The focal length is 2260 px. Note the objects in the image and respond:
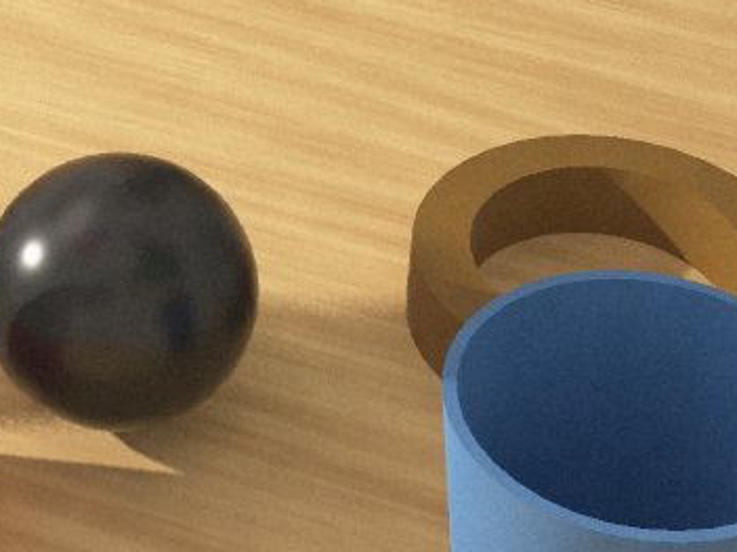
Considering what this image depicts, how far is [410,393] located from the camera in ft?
1.977

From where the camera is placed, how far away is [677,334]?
1.616 ft

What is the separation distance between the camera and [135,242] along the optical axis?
0.540 meters

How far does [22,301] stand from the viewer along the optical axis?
543 mm

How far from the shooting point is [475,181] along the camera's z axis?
0.638 meters

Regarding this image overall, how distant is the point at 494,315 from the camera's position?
1.562ft

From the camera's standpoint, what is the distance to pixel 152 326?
540mm

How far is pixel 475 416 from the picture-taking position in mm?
482

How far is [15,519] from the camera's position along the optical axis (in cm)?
55.7
